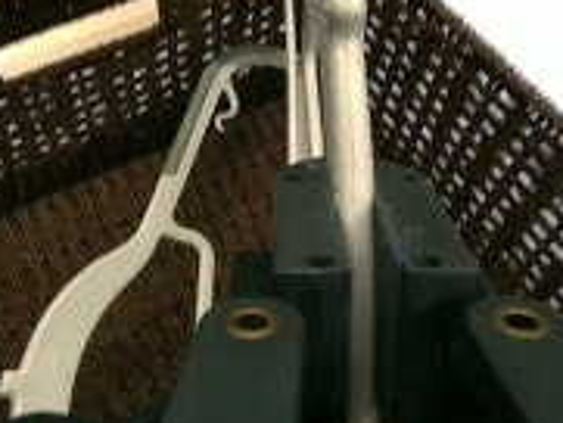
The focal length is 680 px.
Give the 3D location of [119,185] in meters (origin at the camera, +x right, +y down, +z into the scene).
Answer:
(-0.084, -0.014, 0.353)

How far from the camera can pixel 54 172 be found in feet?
1.158

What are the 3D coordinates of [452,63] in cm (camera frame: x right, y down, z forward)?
(7.1, -6.2, 27.8)

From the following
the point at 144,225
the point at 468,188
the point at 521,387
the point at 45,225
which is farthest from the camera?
the point at 45,225

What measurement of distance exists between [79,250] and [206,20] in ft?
0.431

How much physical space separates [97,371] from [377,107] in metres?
0.184

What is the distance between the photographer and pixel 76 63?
316 millimetres

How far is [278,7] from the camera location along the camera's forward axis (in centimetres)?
36.1

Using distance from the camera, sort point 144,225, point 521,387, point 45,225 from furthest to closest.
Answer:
1. point 45,225
2. point 144,225
3. point 521,387

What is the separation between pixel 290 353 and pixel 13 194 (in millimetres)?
310

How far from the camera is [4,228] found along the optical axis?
1.100 feet

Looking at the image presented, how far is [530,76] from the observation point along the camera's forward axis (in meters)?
0.418

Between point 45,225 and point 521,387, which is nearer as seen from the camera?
point 521,387

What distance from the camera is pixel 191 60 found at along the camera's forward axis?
35.7 cm

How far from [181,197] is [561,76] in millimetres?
251

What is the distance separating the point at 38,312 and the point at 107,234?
4.9 centimetres

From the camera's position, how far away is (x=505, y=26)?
440mm

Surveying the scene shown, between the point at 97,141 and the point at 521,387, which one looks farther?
the point at 97,141

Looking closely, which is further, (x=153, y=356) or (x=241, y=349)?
(x=153, y=356)

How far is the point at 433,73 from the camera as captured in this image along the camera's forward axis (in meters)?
0.292

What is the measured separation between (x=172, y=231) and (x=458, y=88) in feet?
0.443

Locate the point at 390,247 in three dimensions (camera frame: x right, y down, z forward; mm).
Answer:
(14, 4, 86)

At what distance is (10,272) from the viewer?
325 millimetres
